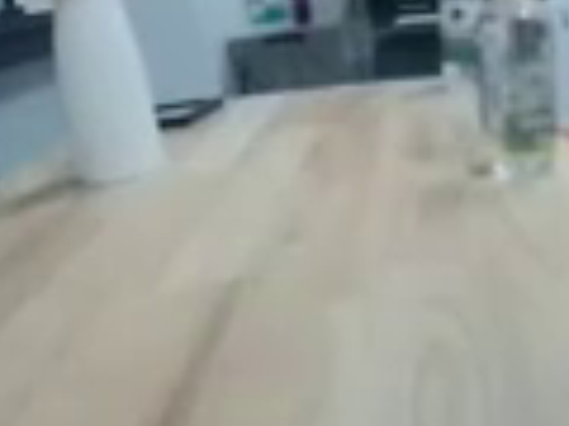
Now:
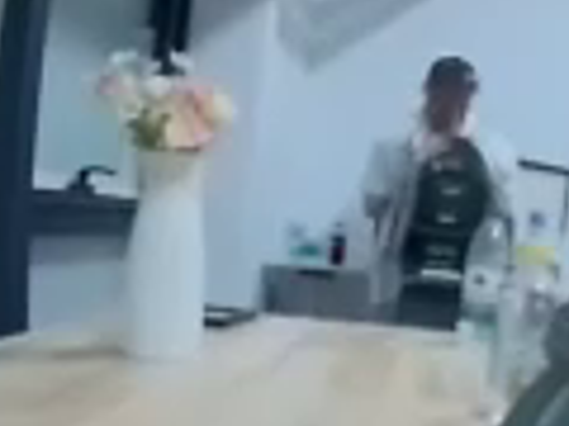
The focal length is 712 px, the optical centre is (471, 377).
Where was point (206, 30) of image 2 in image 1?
out of view
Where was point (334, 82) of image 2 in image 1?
out of view
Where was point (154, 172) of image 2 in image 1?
out of view
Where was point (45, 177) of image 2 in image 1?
out of view
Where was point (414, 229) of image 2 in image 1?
out of view
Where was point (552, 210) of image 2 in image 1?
out of view
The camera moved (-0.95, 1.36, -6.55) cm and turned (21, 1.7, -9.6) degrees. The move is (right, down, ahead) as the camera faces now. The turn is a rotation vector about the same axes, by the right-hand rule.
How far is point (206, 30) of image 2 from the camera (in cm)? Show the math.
Match in image 1: out of view, so can't triangulate
Depth: about 208.5 cm
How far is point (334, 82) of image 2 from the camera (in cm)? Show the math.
Match in image 1: out of view, so can't triangulate
Depth: about 313.6 cm
